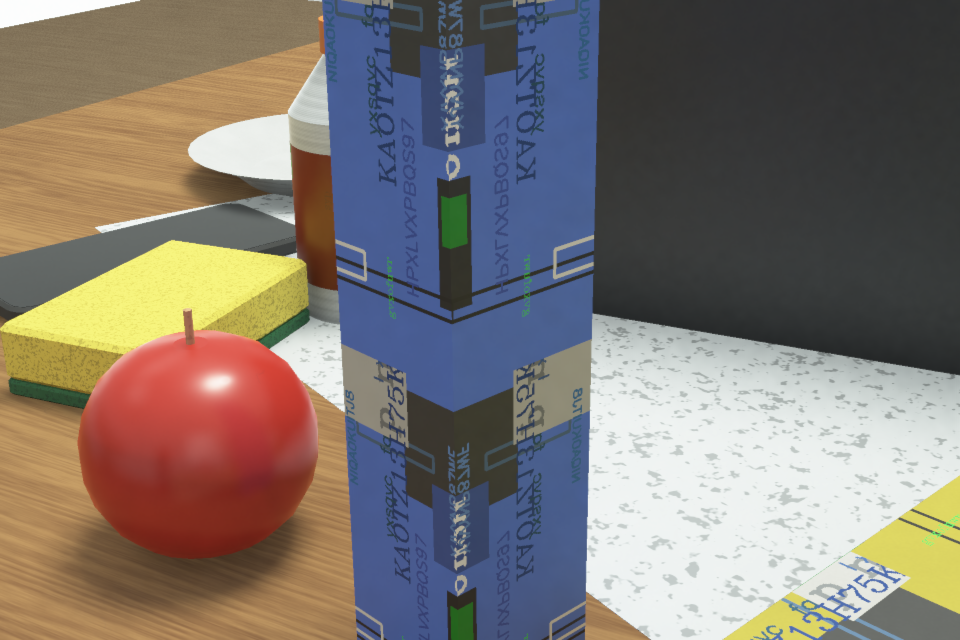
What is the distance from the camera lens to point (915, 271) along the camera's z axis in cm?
49.2

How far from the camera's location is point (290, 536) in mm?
398

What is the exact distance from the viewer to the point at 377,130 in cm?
27.8

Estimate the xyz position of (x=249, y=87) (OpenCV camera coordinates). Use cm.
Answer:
(-17.0, -17.1, 98.0)

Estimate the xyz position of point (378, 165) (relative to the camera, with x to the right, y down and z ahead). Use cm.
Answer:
(-2.1, -3.3, 28.1)

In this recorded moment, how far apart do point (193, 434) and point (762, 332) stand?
0.846 ft

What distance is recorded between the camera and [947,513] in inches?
12.96

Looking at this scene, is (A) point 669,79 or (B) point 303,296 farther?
(B) point 303,296

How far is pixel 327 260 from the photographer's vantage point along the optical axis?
54.2 centimetres

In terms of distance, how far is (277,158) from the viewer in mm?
779

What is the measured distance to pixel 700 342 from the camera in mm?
530

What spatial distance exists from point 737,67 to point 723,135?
0.087 feet

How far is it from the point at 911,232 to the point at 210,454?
275 millimetres

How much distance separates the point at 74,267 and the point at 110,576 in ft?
0.817

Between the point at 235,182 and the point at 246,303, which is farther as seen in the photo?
the point at 235,182

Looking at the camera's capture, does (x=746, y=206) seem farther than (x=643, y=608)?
Yes

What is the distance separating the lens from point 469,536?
0.981 feet
